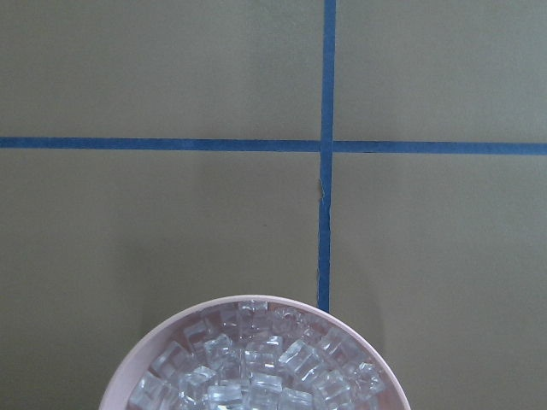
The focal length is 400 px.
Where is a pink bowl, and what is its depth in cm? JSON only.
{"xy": [149, 345], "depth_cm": 25.5}
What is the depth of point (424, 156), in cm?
33.8
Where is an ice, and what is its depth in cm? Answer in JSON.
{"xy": [262, 352], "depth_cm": 28.7}
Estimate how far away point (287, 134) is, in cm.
34.2
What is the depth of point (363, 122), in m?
0.340
